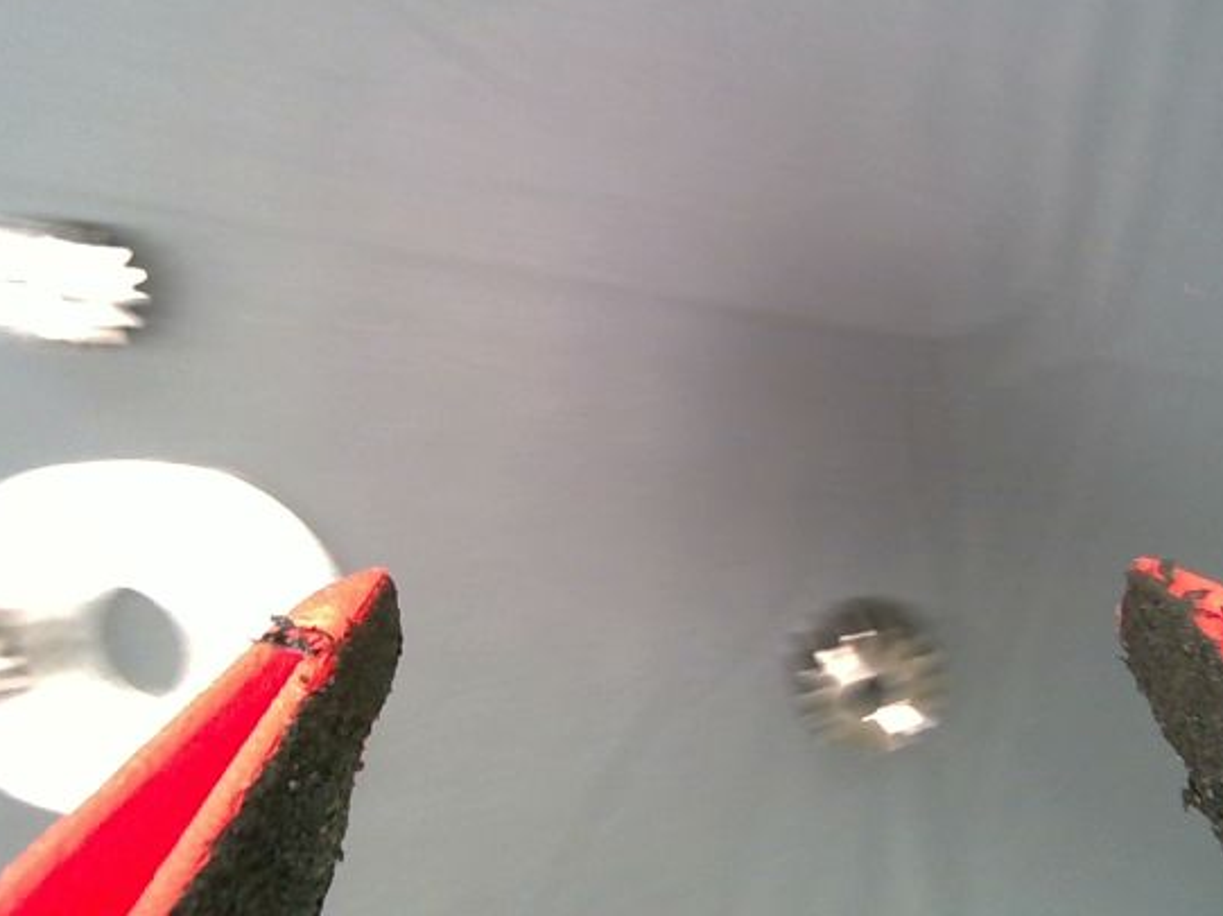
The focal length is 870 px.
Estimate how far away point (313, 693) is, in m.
0.075
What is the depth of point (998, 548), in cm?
34.4
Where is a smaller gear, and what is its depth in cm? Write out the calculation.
Position in the image: (866, 668)
Edges: (792, 673), (941, 673)
Apparent span = 941 - 792 = 149 px
Real span ~ 6.0 cm
Depth = focal length * real span / apparent span = 870 * 6.0 / 149 = 35.0 cm
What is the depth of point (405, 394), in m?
0.300
